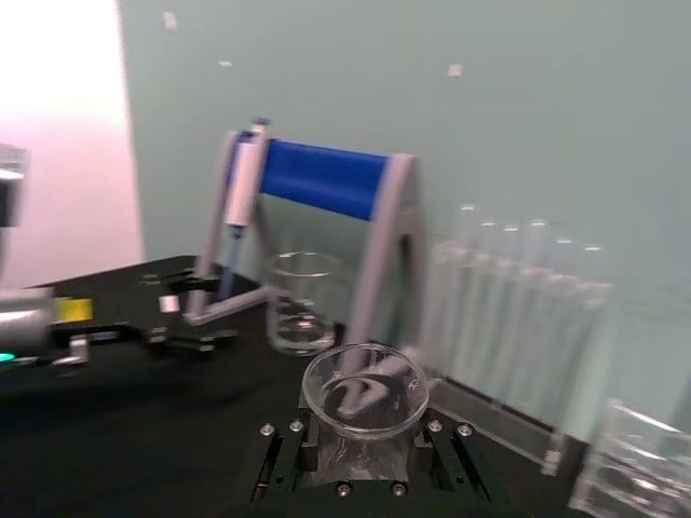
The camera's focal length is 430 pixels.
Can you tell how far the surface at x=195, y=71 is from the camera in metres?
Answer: roughly 0.772 meters
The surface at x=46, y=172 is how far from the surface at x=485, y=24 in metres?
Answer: roughly 0.913 meters
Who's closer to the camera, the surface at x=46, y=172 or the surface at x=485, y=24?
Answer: the surface at x=485, y=24
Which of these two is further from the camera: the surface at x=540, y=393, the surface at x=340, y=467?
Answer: the surface at x=540, y=393
